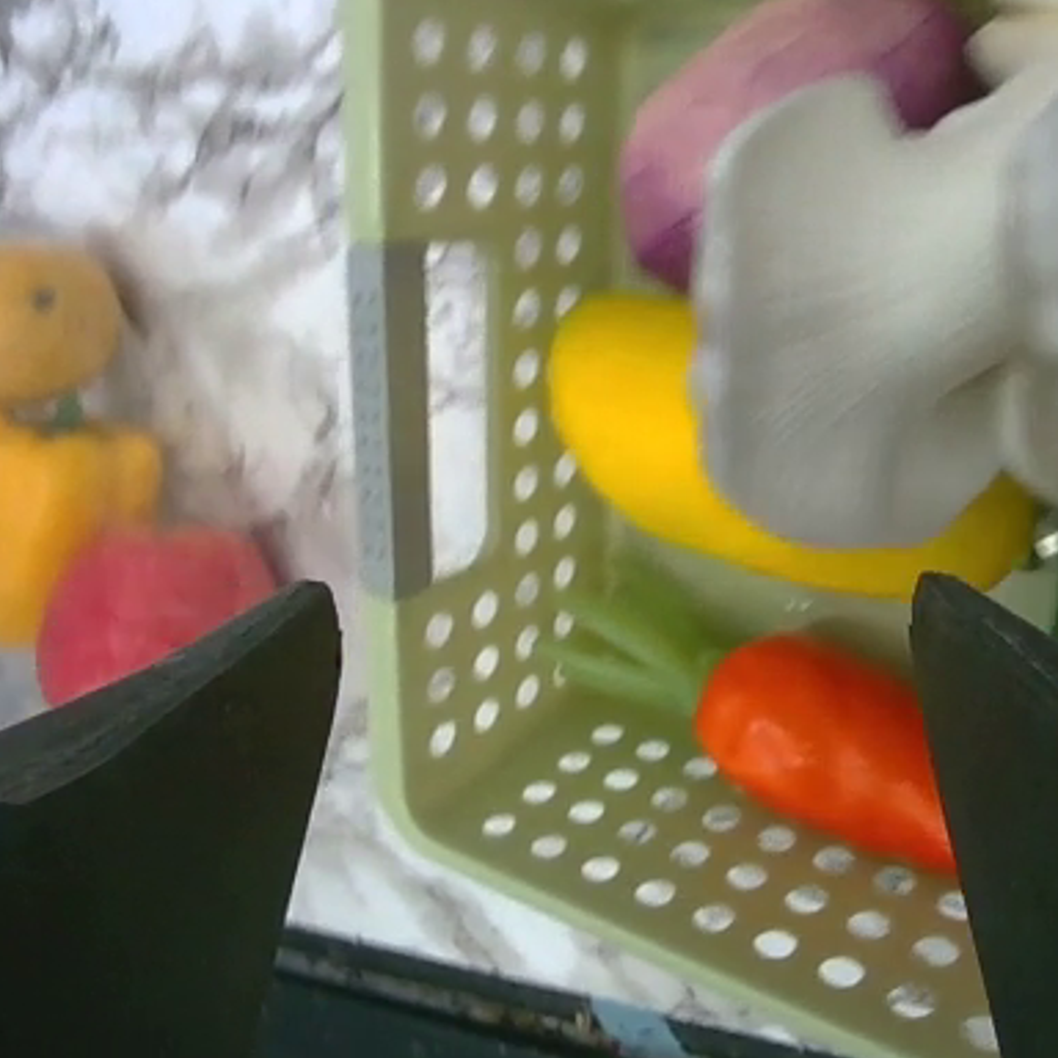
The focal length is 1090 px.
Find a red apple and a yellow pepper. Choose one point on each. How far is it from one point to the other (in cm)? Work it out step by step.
Red apple: at (141, 593), depth ≈ 35.5 cm
Yellow pepper: at (12, 497), depth ≈ 37.4 cm
Offset across the image ≈ 6.3 cm
Depth offset = 37.4 - 35.5 = 1.9 cm
Distance = sqrt(offset across the image^2 + depth offset^2) = sqrt(6.3^2 + 1.9^2) = 6.6 cm
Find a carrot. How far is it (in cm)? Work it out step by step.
Location: (808, 725)
Edge pixels: (738, 787), (803, 635)
Apparent size = sqrt((803 - 738)^2 + (787 - 635)^2) = 165 px
Real size ≈ 3.9 cm
Distance = focal length * real size / apparent size = 1090 * 3.9 / 165 = 25.8 cm
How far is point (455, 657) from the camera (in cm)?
26.4
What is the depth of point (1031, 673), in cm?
10.1
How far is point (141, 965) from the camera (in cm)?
9.0
